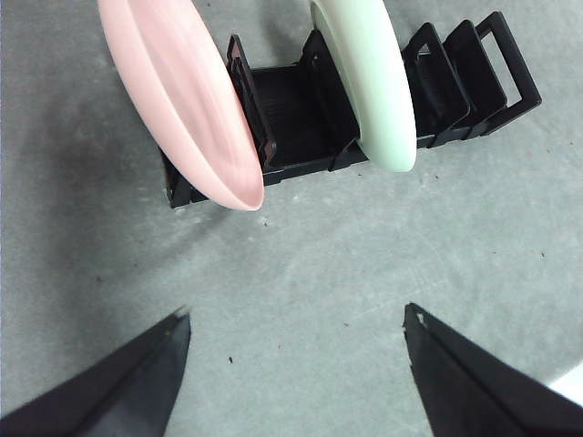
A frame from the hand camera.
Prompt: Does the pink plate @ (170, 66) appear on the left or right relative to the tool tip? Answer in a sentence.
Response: Relative to my fingers, the pink plate @ (170, 66) is on my left.

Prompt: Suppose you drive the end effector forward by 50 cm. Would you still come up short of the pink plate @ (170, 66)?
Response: no

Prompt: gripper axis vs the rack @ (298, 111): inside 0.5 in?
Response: no

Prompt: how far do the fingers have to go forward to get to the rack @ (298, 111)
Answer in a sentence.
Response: Along the tool axis, the rack @ (298, 111) sits beyond the tool tip by 331 mm.

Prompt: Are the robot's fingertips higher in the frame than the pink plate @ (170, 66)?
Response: No.

